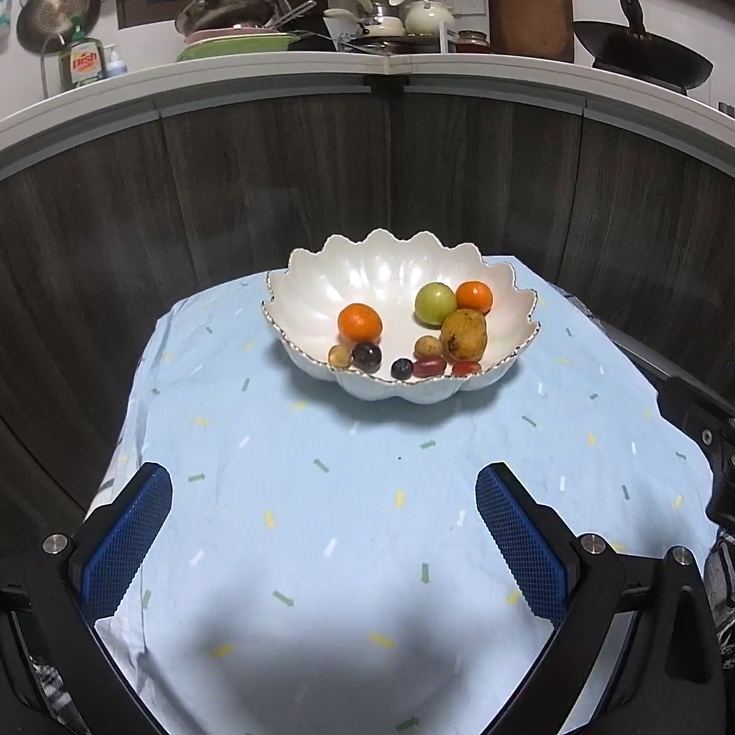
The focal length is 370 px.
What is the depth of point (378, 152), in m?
0.647
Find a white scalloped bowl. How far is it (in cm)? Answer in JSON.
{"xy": [377, 276], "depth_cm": 46.6}
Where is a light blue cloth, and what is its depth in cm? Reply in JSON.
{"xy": [359, 512], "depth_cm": 25.3}
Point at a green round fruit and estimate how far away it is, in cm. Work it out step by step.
Location: (435, 303)
Endpoints: (417, 320), (450, 287)
Apparent size = √((450 - 417)² + (320 - 287)²) = 47 px
Physical size ≈ 5.1 cm
Distance from the camera = focal length · physical size / apparent size = 370 · 5.1 / 47 = 40.1 cm
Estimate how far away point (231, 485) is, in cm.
27.5
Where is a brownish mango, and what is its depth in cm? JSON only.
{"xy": [463, 333], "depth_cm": 33.8}
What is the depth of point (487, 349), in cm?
35.7
